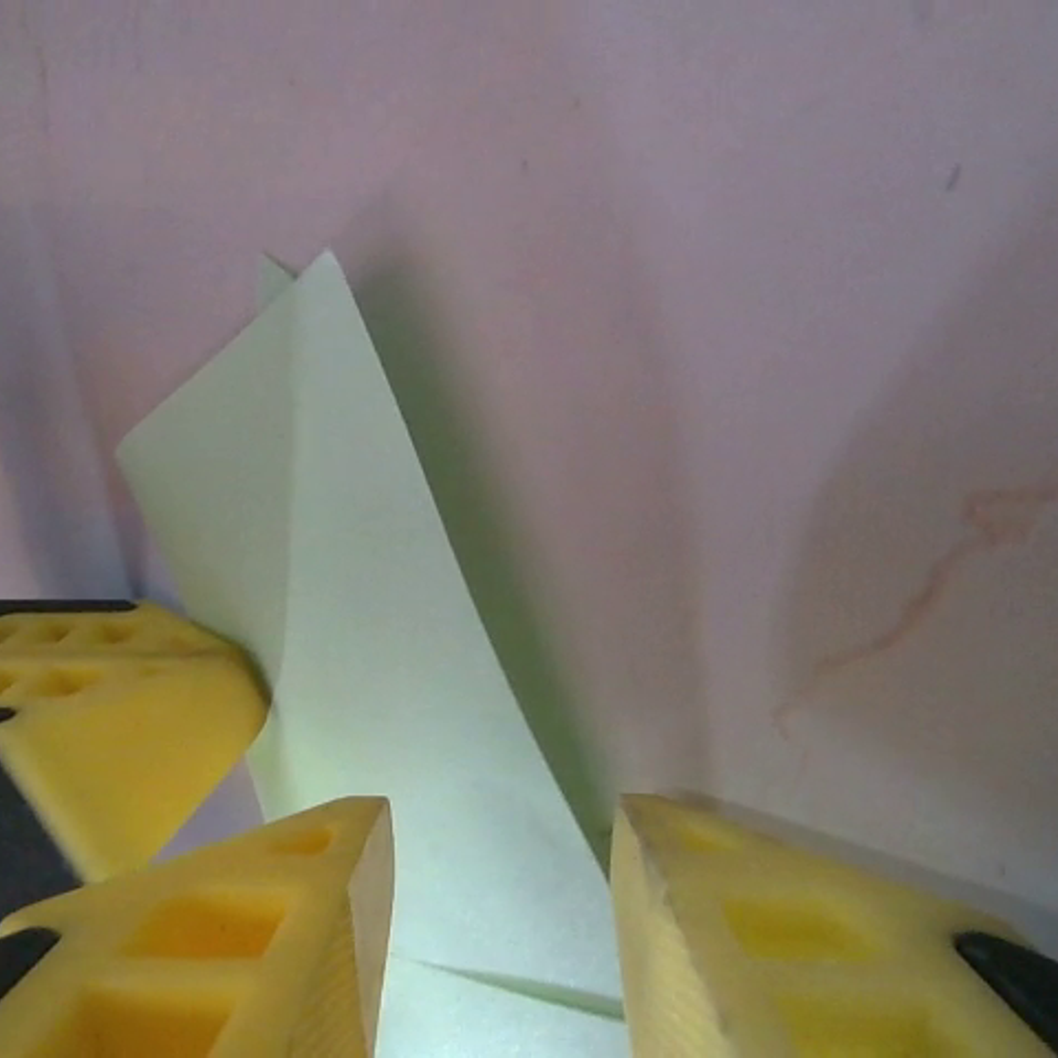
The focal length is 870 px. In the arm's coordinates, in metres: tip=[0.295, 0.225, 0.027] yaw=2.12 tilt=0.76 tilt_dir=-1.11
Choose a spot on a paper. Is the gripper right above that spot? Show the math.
Paper: at (272, 474)
Spot straight below the gripper: (590, 773)
Gap right in the image ≈ -0.063 m
Gap up in the image ≈ 0.023 m
Image right, in the arm's axes = (cos(yaw), sin(yaw)) = (cos(2.12), sin(2.12)) = (-0.522, 0.853)
Image up, in the arm's axes = (-sin(yaw), cos(yaw)) = (-0.853, -0.522)
Move = gap right × image right + gap up × image up = -0.063 × (-0.522, 0.853) + 0.023 × (-0.853, -0.522) = (0.013, -0.066) m
Target = tip + move = (0.295, 0.225) + (0.013, -0.066) = (0.308, 0.159) m
Distance to move = √(0.013² + (-0.066)²) = 0.067 m
Lined up (within 0.02 m)? 0.067 ≥ 0.02, so no
